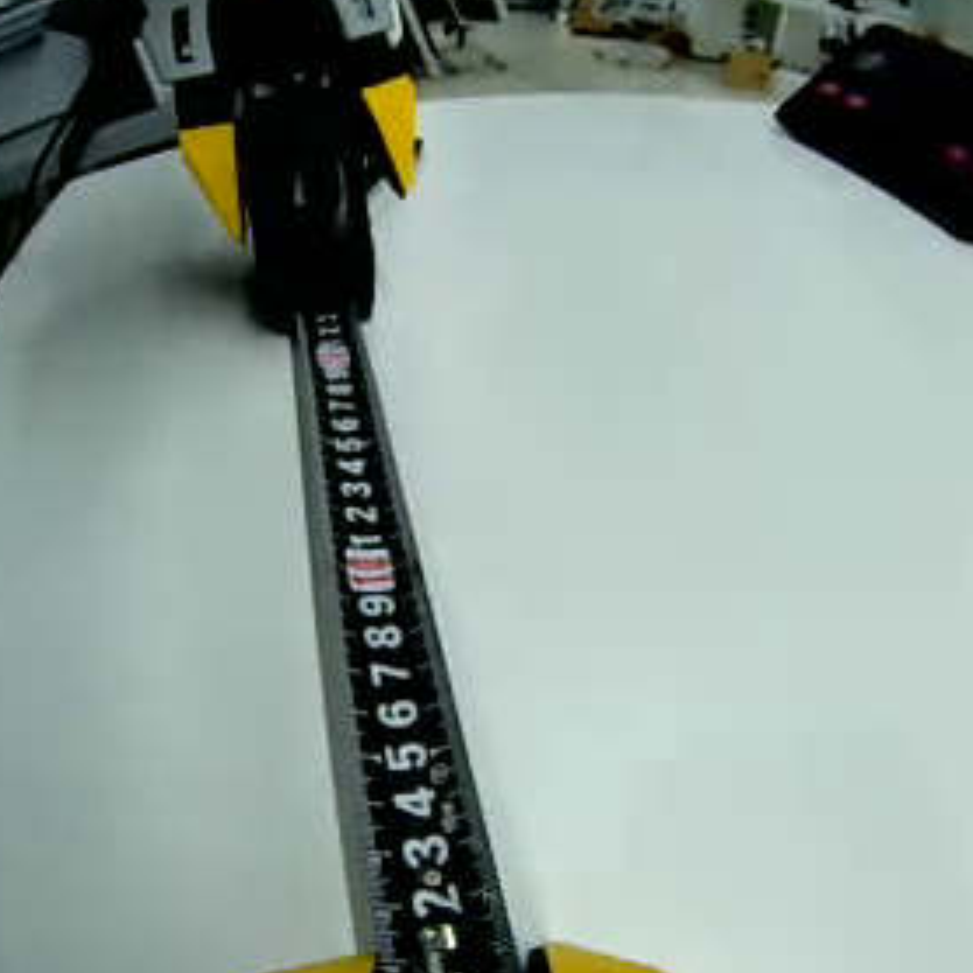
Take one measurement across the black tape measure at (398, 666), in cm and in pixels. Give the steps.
True size ≈ 2.5 cm
Opposite edges: (328, 685), (440, 656)
Size in pixels = √((440 - 328)² + (685 - 656)²) = 116 px
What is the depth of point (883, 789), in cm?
13.9
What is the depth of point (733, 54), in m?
3.028
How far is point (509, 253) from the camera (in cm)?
29.5
